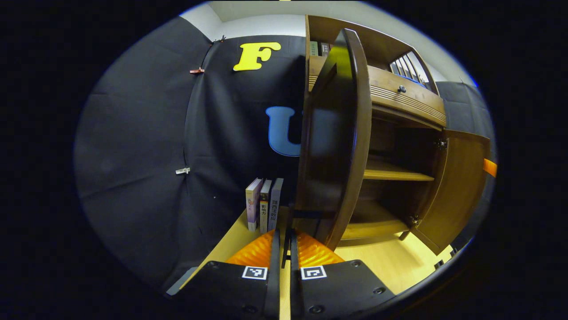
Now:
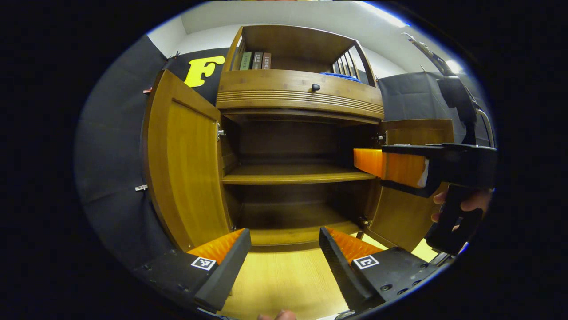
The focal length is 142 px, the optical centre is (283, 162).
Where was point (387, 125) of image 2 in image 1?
[448, 133]
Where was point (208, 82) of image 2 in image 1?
[266, 66]
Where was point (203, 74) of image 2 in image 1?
[259, 58]
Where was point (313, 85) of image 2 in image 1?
[400, 87]
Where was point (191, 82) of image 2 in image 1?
[246, 64]
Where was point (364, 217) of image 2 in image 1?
[414, 216]
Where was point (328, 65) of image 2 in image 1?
[385, 64]
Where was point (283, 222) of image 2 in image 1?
hidden
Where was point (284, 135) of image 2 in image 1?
hidden
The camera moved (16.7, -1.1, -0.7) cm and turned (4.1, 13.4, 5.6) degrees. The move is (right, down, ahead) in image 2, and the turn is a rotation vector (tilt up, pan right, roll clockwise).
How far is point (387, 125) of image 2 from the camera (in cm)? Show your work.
Same point in image 1: (448, 133)
Lens distortion: too large to triangulate
Estimated depth: about 38.5 cm
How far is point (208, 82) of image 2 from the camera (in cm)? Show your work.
Same point in image 1: (266, 66)
Lens distortion: too large to triangulate
Estimated depth: about 71.6 cm
